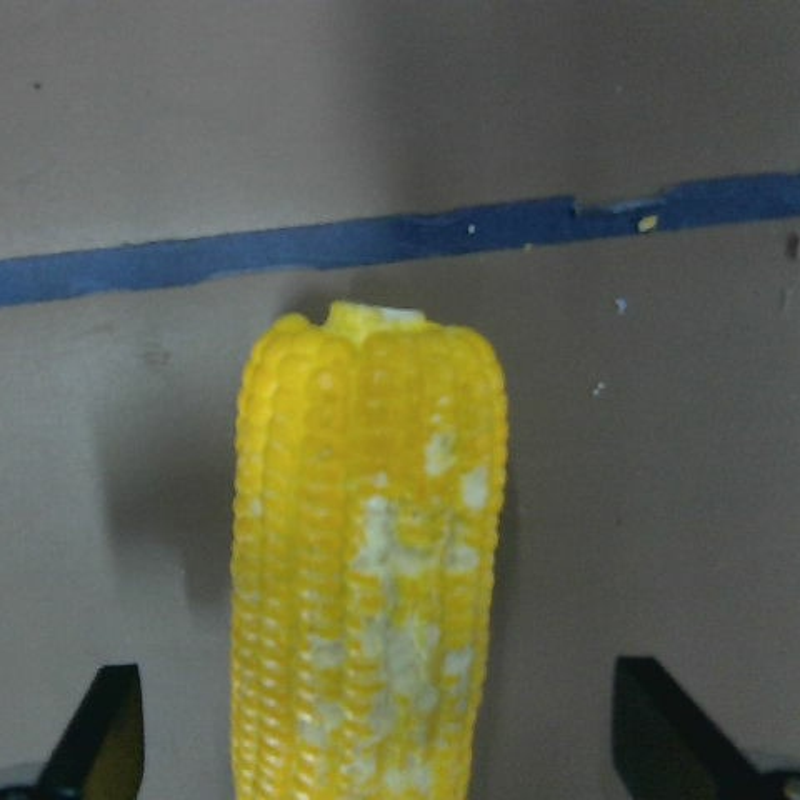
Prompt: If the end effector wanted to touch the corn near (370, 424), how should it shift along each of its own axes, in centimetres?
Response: 0.2 centimetres to the left, then 5.7 centimetres up, then 2.1 centimetres back

